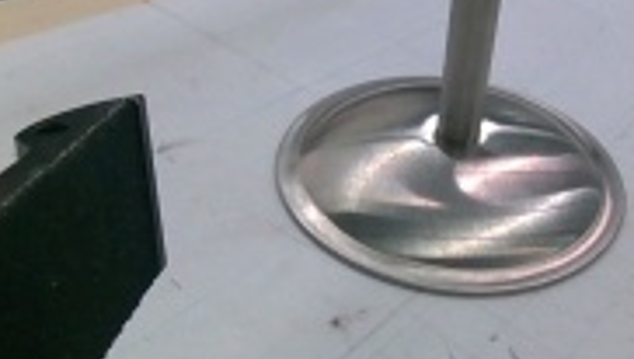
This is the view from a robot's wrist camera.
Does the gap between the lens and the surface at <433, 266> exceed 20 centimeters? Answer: Yes.
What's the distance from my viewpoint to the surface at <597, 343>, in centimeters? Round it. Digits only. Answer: 25
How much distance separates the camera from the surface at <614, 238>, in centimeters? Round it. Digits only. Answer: 30
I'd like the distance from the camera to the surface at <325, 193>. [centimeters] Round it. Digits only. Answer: 31
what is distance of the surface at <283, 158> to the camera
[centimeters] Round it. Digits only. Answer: 33
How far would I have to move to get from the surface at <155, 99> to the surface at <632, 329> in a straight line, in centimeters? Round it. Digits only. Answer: 23
